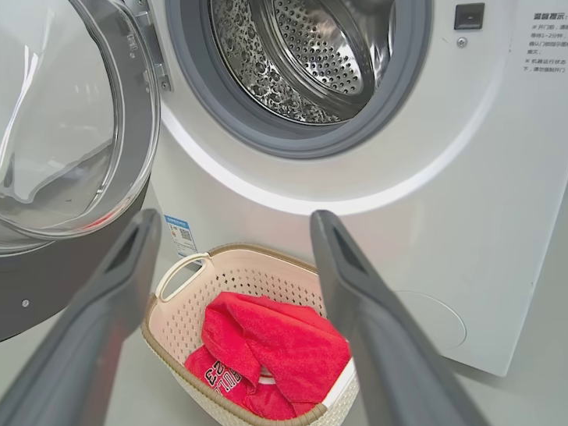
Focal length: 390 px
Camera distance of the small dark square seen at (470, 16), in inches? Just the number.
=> 13
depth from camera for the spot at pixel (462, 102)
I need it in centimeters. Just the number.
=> 37
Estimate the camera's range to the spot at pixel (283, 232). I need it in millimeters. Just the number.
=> 580
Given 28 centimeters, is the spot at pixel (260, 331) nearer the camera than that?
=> no
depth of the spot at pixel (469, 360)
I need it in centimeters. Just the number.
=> 54
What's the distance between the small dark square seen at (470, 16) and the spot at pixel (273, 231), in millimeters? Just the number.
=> 364
